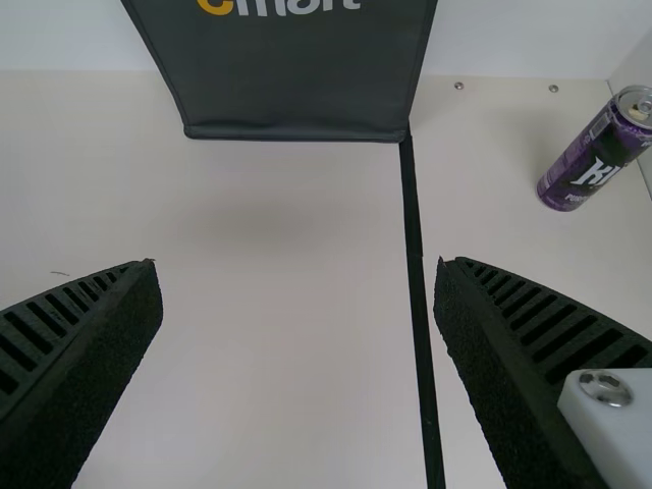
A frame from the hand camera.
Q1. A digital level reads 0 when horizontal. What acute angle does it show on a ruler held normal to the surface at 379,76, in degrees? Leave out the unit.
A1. 1

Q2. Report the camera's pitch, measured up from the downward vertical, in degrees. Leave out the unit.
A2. 25

